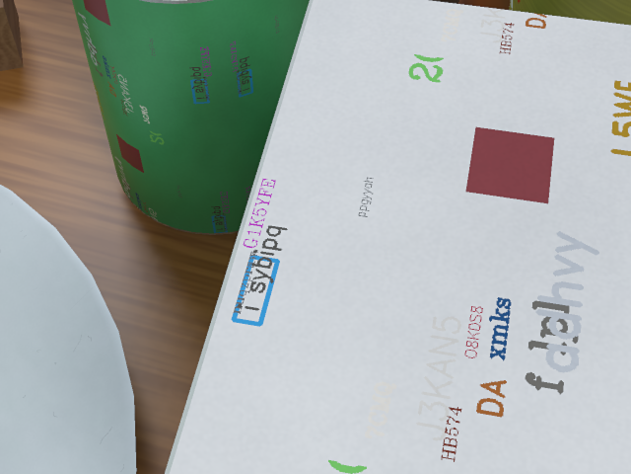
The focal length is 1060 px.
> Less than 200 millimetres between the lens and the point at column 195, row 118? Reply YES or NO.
NO.
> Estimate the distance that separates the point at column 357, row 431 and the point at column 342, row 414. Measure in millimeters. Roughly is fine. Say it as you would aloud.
Three millimetres.
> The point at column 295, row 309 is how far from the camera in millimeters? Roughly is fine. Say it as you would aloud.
One hundred forty-seven millimetres.
